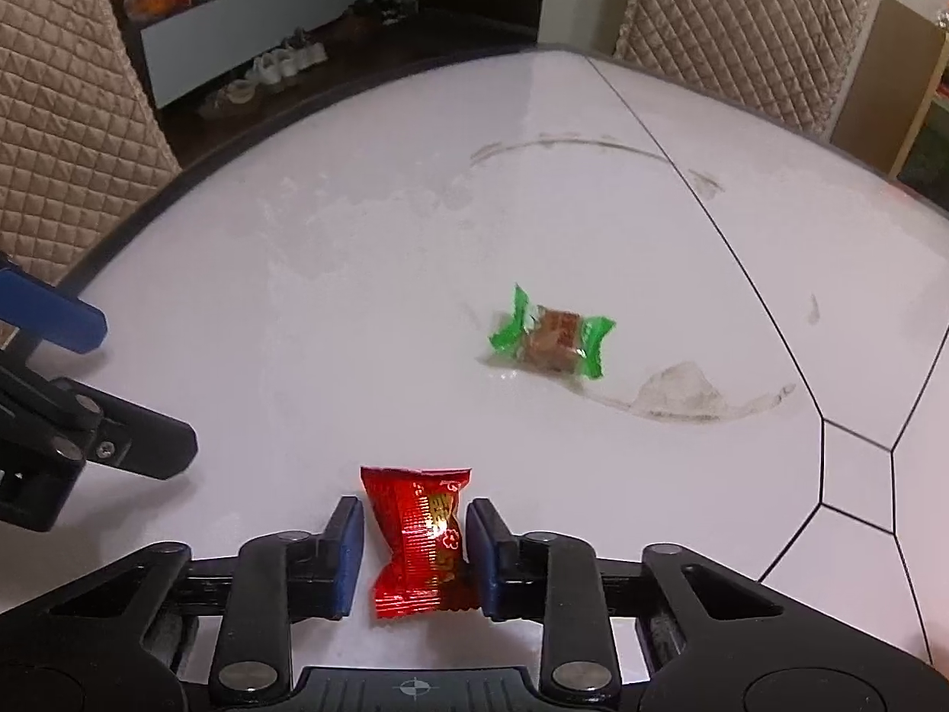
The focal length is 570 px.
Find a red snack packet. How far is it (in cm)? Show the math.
Pixel: (425, 575)
Endpoints: (415, 471), (423, 612)
Apparent size = sqrt((423 - 415)^2 + (612 - 471)^2) = 141 px
Physical size: about 3.7 cm
Distance from the camera = focal length * physical size / apparent size = 570 * 3.7 / 141 = 15.0 cm
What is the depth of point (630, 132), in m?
0.340
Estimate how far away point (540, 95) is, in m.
0.367
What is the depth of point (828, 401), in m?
0.204
